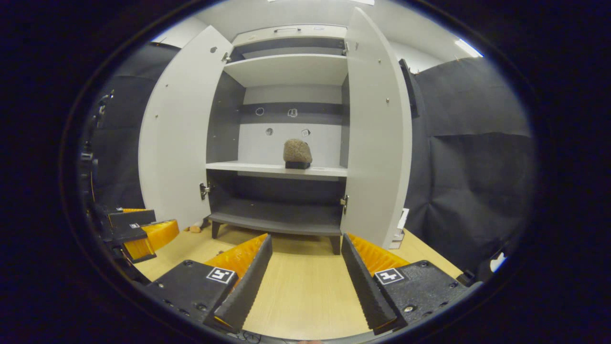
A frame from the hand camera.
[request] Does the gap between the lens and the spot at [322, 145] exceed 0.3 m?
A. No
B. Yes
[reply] B
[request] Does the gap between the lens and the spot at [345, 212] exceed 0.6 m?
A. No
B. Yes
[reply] A
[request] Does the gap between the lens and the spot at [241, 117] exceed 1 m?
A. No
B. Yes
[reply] A
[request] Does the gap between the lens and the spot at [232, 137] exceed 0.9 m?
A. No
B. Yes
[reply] A
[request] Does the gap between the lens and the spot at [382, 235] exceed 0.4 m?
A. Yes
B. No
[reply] B
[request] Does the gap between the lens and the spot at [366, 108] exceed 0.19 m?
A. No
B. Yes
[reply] B
